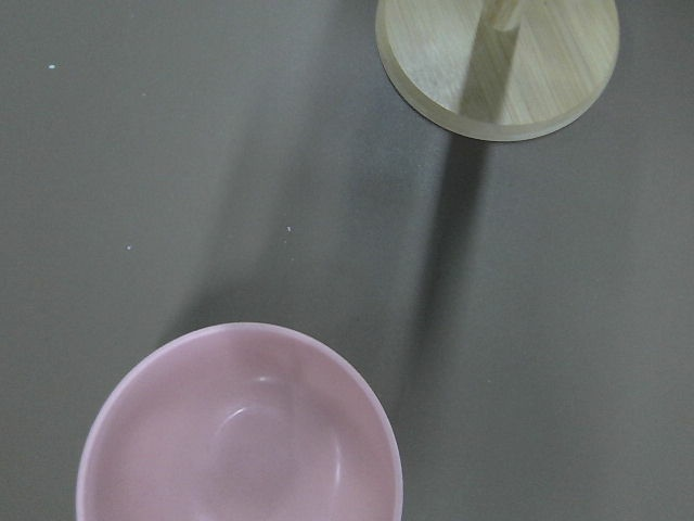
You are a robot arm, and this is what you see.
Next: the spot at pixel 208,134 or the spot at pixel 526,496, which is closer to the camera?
the spot at pixel 526,496
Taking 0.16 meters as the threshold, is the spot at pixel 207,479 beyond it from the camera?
yes
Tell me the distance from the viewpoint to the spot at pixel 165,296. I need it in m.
0.282 meters
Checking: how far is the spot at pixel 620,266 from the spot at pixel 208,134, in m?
0.253 meters
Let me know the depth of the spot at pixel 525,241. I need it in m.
0.289 meters
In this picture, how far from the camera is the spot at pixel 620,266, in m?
0.285 meters
